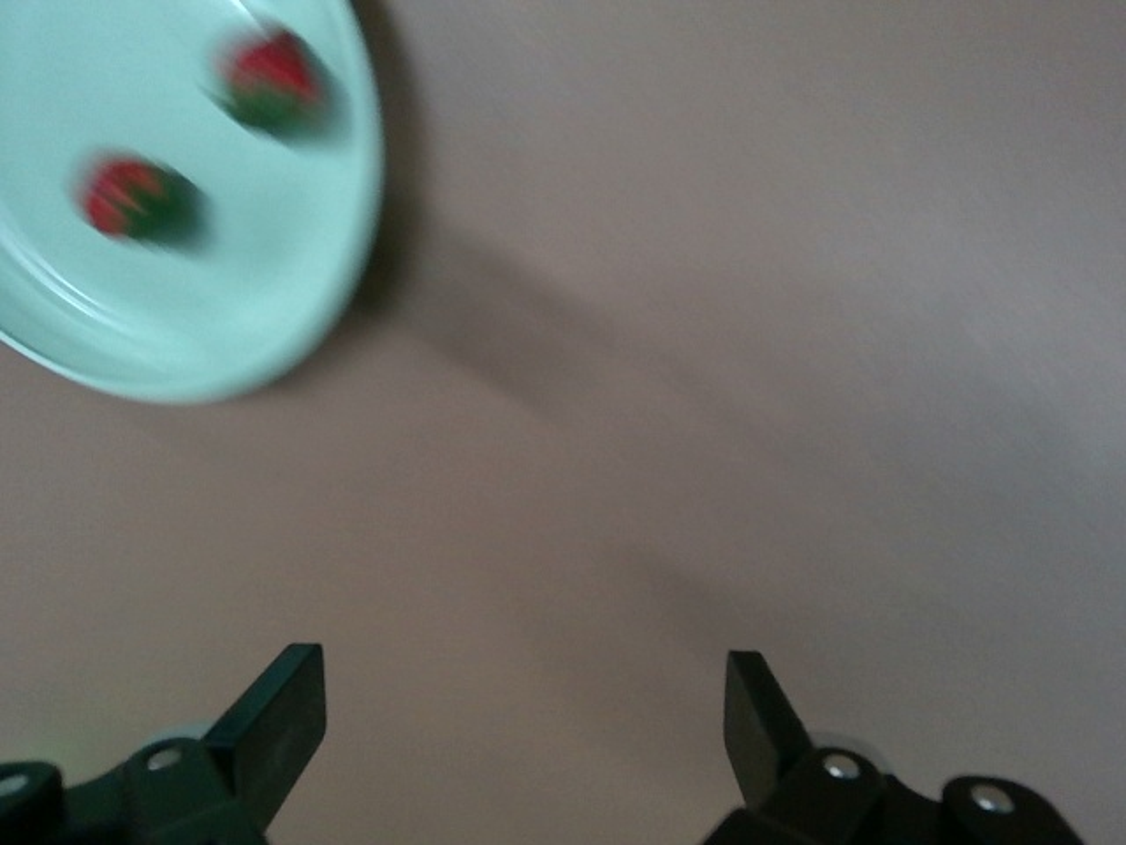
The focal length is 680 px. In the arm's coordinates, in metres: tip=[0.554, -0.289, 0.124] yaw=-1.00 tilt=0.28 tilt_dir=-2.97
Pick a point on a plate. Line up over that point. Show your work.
Plate: pixel (264, 335)
Going straight down, the gripper lands at: (577, 472)
Gap right in the image ≈ -0.121 m
Gap up in the image ≈ 0.061 m
Image right, in the arm's axes = (cos(yaw), sin(yaw)) = (cos(-1.00), sin(-1.00)) = (0.540, -0.841)
Image up, in the arm's axes = (-sin(yaw), cos(yaw)) = (0.841, 0.540)
Move = gap right × image right + gap up × image up = -0.121 × (0.540, -0.841) + 0.061 × (0.841, 0.540) = (-0.014, 0.135) m
Goal = tip + move = (0.554, -0.289) + (-0.014, 0.135) = (0.540, -0.154) m
Length of the move = √((-0.014)² + 0.135²) = 0.136 m
Lined up already (within 0.02 m)? 0.136 ≥ 0.02, so no
